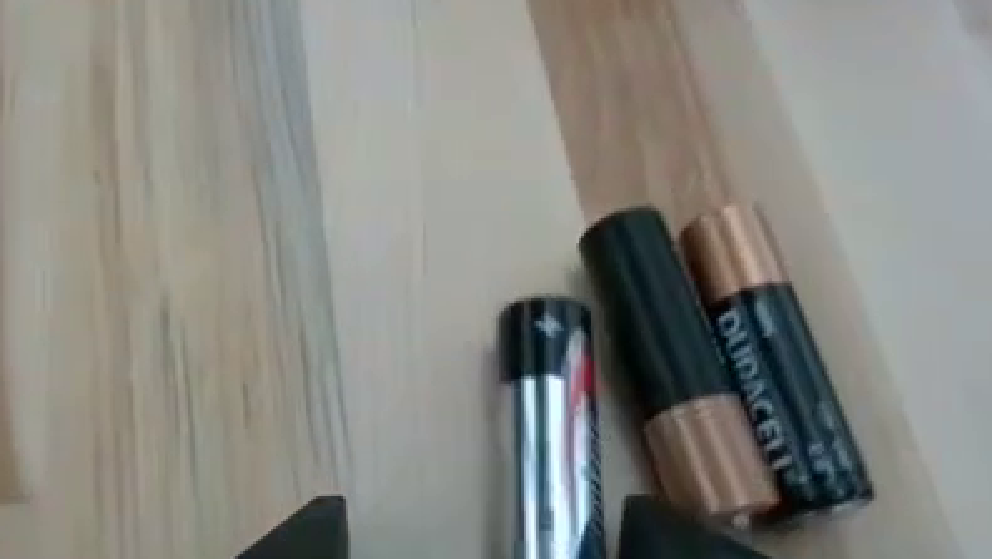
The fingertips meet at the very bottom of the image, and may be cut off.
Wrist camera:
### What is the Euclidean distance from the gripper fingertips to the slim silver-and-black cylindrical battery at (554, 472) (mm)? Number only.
13

